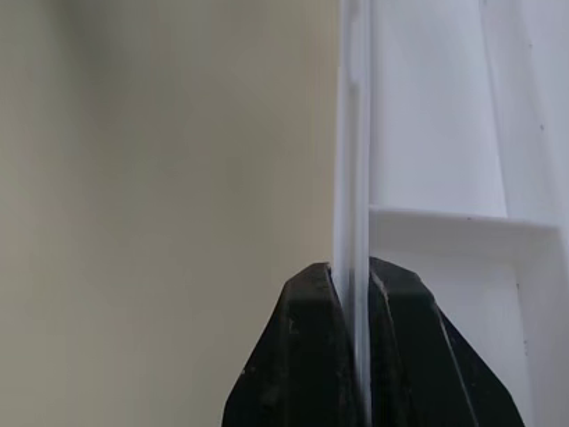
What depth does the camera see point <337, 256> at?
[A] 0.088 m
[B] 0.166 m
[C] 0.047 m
[A] 0.088 m

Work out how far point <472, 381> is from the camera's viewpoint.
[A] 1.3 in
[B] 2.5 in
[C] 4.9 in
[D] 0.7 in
[B] 2.5 in

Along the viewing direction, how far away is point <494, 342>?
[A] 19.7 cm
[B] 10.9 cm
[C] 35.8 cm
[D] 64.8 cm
[B] 10.9 cm

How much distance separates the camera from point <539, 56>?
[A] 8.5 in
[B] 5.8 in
[B] 5.8 in

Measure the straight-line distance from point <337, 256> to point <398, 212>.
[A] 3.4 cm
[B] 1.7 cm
[A] 3.4 cm

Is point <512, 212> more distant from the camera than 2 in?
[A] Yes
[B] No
[A] Yes

